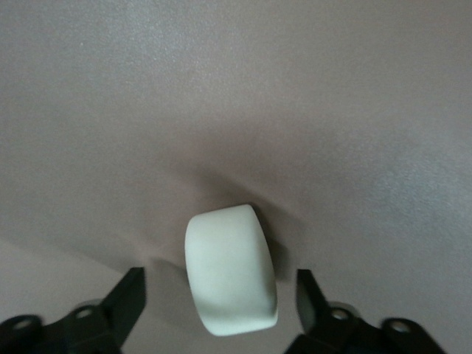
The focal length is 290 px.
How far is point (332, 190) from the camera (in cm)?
14.5
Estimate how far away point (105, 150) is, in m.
0.142
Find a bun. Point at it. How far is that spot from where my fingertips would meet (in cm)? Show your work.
Where the fingertips would meet: at (220, 288), depth ~ 16.4 cm
Bun: at (231, 280), depth ~ 12.1 cm
Ahead = object depth - fingertip depth = 12.1 - 16.4 = -4.3 cm
Right of the fingertips ~ 0.8 cm
Down from the fingertips ~ -2.0 cm
Total distance = sqrt(ahead**2 + right**2 + down**2) = sqrt((-4.3)**2 + 0.8**2 + (-2.0)**2) = 4.8 cm
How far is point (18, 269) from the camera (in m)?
0.160
